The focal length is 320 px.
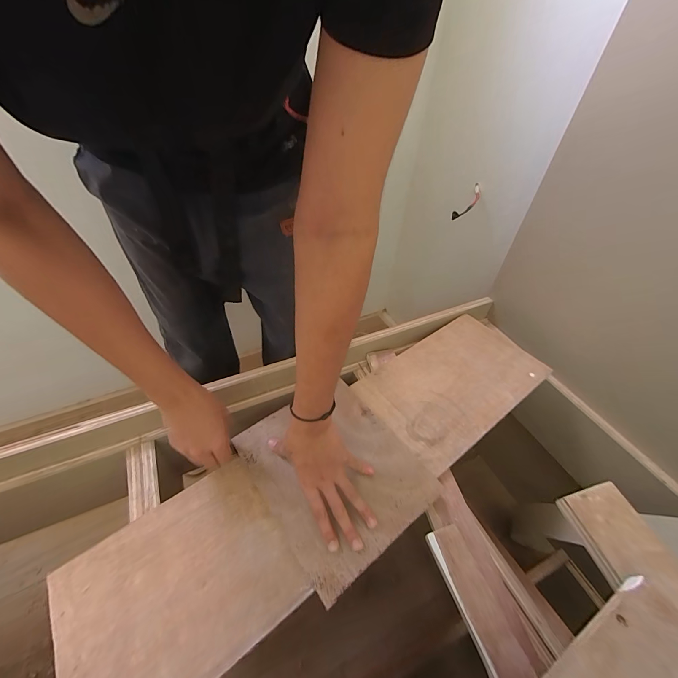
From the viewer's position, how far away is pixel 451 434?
508 millimetres

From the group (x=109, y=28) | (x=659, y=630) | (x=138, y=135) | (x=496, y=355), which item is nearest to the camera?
(x=659, y=630)

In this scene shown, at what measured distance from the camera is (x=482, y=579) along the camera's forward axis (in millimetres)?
372

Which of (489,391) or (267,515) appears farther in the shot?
(489,391)

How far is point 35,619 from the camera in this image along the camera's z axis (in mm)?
653

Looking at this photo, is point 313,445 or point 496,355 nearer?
point 313,445

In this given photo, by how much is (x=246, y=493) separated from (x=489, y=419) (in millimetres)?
395

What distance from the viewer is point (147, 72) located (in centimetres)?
36.5

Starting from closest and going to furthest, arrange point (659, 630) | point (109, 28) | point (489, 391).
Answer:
point (659, 630), point (109, 28), point (489, 391)

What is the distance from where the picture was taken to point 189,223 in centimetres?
49.5

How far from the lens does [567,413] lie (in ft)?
2.047

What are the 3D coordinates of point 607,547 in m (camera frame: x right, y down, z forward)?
(0.291, 0.226, 0.344)

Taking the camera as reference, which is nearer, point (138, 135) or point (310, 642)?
point (138, 135)

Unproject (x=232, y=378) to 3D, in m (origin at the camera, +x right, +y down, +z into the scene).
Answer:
(-0.180, 0.067, 0.537)

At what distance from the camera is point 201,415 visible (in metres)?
0.394

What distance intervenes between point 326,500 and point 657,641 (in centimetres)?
30.7

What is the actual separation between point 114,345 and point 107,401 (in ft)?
2.931

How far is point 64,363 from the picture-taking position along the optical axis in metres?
0.957

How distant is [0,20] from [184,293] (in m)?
0.347

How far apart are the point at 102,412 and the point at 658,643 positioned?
125.5cm

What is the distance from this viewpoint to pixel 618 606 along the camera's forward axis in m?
0.254

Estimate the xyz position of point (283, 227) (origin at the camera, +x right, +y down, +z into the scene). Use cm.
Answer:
(-8.8, -17.4, 49.8)

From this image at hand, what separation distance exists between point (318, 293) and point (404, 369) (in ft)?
1.203
